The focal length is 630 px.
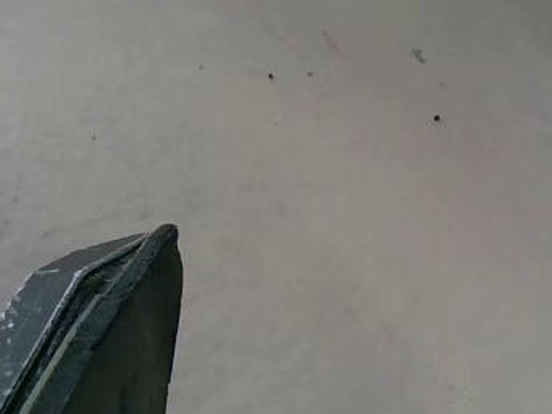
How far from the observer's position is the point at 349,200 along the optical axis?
0.606 feet

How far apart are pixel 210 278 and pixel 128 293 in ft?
0.265

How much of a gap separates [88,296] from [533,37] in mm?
254

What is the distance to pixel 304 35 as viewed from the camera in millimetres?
228

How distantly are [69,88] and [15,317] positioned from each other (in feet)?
0.418

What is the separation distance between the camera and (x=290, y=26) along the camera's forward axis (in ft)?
0.752

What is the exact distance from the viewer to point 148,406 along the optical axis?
83mm

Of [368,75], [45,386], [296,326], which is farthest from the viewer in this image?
[368,75]

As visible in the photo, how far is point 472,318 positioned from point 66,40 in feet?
0.476

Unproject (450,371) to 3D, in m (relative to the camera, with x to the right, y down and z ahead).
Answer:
(0.045, 0.042, 0.158)

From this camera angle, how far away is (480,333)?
16.7 centimetres

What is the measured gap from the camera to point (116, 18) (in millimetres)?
208

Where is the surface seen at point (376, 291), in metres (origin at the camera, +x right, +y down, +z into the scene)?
(0.028, 0.023, 0.168)

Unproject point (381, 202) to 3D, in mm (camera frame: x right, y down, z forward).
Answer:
(32, -1, 187)

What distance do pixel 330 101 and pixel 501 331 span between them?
91 mm

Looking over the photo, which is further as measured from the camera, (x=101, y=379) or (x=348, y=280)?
(x=348, y=280)

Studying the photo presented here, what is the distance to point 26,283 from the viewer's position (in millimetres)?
76

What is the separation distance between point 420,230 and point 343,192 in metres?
0.025

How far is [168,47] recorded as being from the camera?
0.206 metres

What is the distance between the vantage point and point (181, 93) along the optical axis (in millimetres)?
195

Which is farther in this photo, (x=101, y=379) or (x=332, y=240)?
(x=332, y=240)

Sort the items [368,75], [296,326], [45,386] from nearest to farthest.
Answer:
1. [45,386]
2. [296,326]
3. [368,75]

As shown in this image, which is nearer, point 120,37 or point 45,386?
point 45,386
